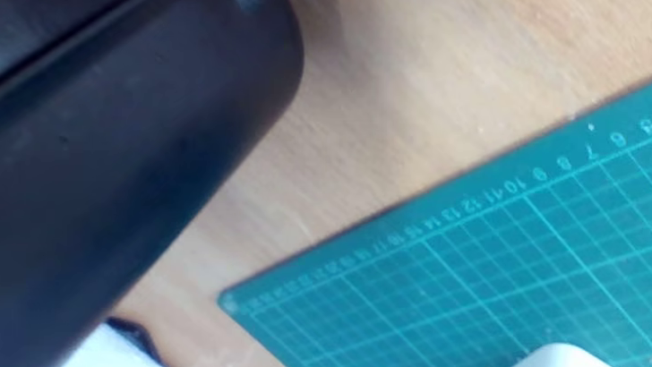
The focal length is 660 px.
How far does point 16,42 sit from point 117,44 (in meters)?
0.03

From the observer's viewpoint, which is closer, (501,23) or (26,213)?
(26,213)

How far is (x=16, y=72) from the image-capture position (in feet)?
0.62

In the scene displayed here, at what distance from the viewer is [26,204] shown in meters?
0.19

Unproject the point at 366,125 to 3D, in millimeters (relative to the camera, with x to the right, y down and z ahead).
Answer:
(23, -33, 372)

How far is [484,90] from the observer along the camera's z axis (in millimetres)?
328

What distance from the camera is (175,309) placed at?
1.899 feet

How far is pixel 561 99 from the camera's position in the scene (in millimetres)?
312

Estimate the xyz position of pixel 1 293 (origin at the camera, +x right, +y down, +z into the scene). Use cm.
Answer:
(-8.3, 2.8, 17.9)

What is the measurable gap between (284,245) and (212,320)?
13.7 cm

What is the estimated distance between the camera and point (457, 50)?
1.050ft

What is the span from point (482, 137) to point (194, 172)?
0.17 metres

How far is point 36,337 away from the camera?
18.8 cm

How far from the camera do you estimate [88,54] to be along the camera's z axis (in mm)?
208

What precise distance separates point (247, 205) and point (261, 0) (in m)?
0.20

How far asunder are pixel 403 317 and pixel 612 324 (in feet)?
0.45

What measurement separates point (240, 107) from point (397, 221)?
0.560 ft

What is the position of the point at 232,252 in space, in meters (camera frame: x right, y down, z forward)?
(-0.069, 0.051, 0.499)

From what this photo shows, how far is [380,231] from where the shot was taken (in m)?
0.42

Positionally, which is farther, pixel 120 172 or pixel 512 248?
pixel 512 248

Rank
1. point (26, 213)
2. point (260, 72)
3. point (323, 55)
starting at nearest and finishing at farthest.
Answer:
point (26, 213) → point (260, 72) → point (323, 55)

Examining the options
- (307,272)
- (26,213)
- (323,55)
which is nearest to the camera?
(26,213)

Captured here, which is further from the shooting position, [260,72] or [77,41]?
[260,72]
